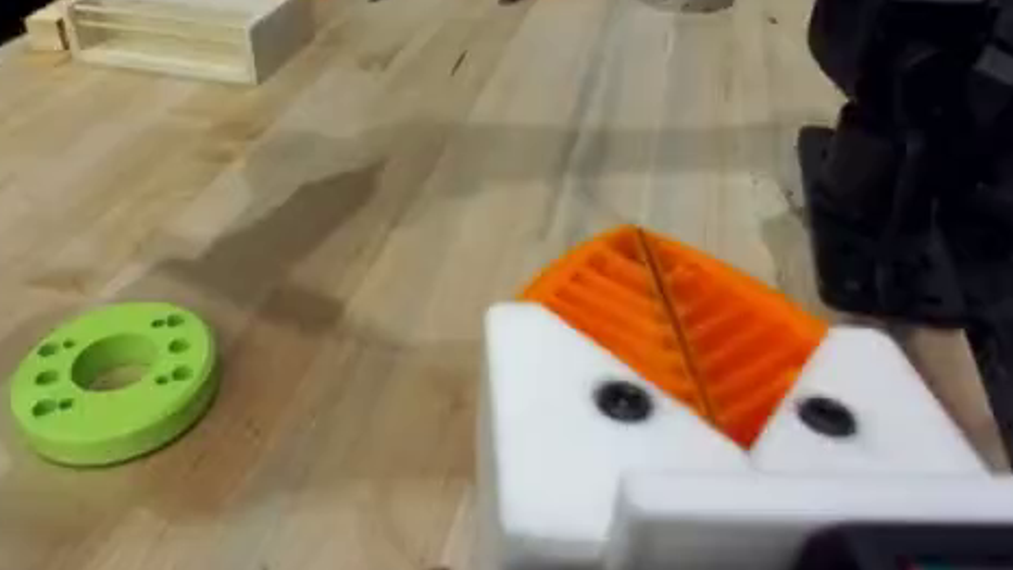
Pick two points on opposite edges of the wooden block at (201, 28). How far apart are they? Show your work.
Real size: about 21.0 cm
Edges: (67, 12), (309, 41)
Apparent size = sqrt((309 - 67)^2 + (41 - 12)^2) = 244 px
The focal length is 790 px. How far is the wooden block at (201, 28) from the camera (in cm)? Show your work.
Depth = focal length * real size / apparent size = 790 * 21.0 / 244 = 68.0 cm
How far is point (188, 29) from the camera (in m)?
0.665
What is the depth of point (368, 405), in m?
0.367
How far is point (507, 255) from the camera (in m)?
0.463
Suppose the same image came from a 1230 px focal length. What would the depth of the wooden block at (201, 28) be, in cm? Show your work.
Depth = focal length * real size / apparent size = 1230 * 21.0 / 244 = 105.9 cm
